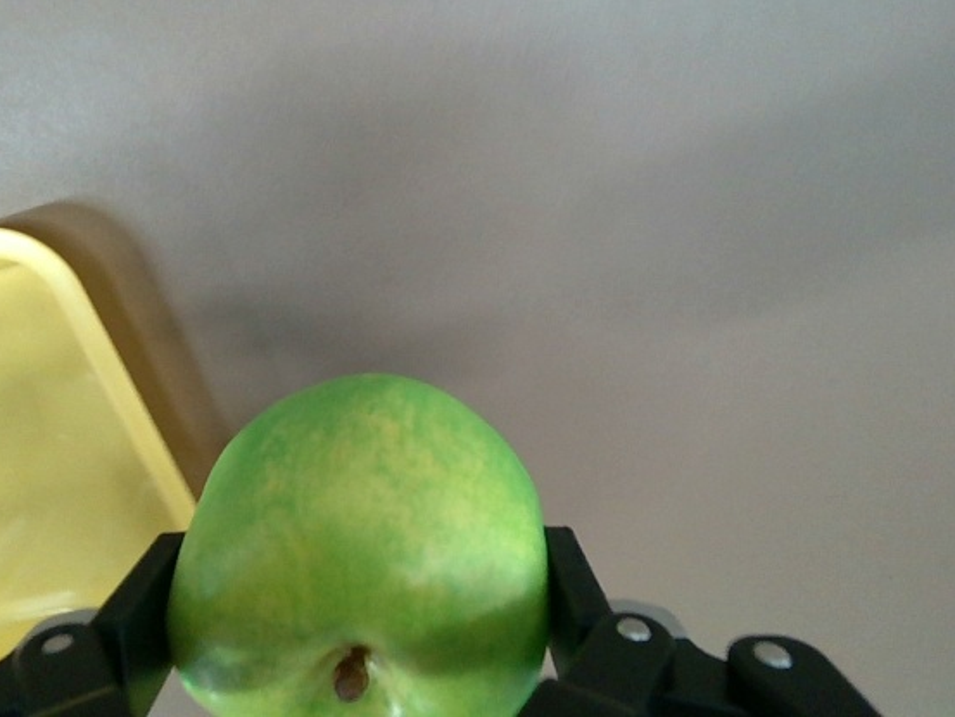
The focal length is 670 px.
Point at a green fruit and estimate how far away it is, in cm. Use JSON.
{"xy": [358, 571], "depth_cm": 11.9}
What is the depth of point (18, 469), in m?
0.372
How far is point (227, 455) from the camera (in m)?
0.148
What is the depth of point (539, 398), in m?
0.327
